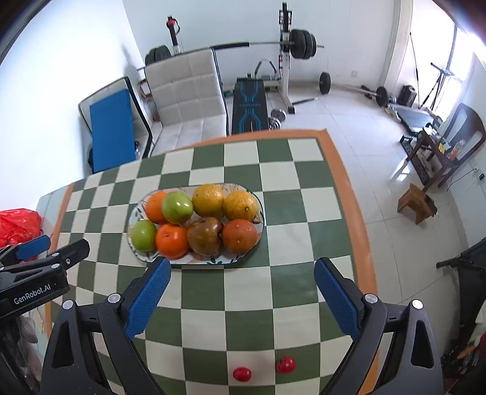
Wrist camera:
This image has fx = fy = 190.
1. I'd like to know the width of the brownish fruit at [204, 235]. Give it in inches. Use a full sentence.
The real-world width of the brownish fruit at [204, 235] is close to 2 in.
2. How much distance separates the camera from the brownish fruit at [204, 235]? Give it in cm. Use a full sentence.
Looking through the camera, the brownish fruit at [204, 235] is about 27 cm away.
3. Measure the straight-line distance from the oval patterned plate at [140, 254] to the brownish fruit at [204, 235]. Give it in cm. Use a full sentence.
Between the oval patterned plate at [140, 254] and the brownish fruit at [204, 235], the distance is 15 cm.
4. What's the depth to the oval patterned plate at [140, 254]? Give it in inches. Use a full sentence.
Looking through the camera, the oval patterned plate at [140, 254] is about 12 in away.
